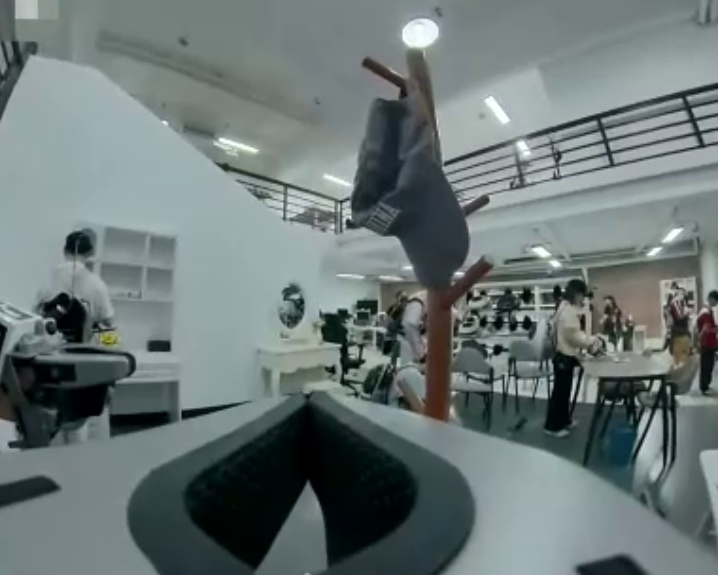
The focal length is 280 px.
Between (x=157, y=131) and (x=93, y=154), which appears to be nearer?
(x=93, y=154)

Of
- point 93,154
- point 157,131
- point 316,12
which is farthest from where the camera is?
point 316,12

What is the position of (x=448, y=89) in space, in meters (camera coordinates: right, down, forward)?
(1.596, -3.232, 4.096)

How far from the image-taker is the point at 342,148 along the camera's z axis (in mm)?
6399

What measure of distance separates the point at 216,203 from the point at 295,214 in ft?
9.733

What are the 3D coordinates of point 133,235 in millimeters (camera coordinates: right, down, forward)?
(-1948, -423, 1985)

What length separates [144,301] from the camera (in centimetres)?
211.2

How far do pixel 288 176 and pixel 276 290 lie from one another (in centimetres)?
567.9

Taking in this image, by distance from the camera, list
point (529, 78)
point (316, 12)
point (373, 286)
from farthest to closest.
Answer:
point (373, 286)
point (529, 78)
point (316, 12)

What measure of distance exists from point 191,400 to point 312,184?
6.760 meters

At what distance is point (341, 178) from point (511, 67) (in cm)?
496.0

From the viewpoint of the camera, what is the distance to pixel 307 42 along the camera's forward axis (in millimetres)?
3686

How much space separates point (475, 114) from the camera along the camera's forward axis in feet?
16.991

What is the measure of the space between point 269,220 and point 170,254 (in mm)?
1209

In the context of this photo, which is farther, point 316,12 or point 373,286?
point 373,286

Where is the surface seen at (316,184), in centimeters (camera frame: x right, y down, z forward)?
(-118.7, -297.1, 781.1)

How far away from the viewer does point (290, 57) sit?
399.0 cm

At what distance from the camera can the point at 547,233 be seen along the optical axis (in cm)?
420.7

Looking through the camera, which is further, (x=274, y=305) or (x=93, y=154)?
(x=274, y=305)

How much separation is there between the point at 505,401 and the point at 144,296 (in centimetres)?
393.6

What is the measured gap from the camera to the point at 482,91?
12.873 ft

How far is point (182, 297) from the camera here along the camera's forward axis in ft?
7.738

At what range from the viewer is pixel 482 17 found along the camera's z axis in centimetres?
295.9
